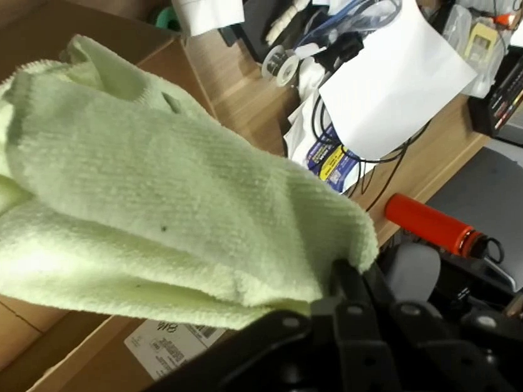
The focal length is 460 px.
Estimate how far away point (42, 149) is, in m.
0.153
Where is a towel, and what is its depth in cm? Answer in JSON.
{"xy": [83, 199], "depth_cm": 15.5}
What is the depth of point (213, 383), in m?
0.096
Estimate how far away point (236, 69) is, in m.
0.709
